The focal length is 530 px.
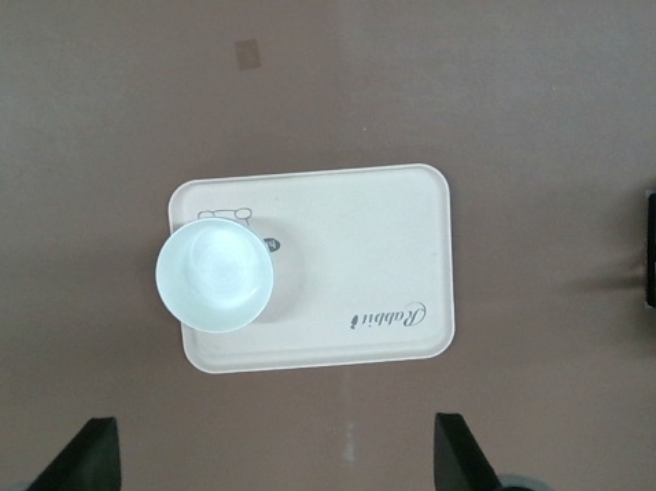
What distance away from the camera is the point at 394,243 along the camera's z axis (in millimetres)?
594

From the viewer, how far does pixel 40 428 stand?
624 mm

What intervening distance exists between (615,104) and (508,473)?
1.452 ft

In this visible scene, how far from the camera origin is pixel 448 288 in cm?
60.5

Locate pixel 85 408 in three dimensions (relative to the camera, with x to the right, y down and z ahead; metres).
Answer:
(-0.284, 0.191, 0.620)

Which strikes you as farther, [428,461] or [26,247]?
[428,461]

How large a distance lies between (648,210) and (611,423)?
0.833ft

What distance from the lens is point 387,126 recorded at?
0.573 m

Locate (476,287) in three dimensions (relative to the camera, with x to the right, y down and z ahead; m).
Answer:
(0.168, 0.047, 0.608)

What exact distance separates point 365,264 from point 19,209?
1.278 ft

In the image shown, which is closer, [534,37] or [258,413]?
[534,37]

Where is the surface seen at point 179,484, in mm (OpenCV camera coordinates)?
(-179, 287, 641)

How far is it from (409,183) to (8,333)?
19.19 inches

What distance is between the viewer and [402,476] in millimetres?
647

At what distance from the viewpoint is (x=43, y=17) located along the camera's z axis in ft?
1.775

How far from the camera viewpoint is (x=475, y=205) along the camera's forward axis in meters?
0.591

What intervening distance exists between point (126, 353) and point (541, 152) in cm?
51.7

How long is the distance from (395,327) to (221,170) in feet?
0.861

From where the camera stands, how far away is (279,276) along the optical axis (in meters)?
0.597

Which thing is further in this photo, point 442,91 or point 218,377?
point 218,377

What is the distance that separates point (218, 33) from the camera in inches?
21.64
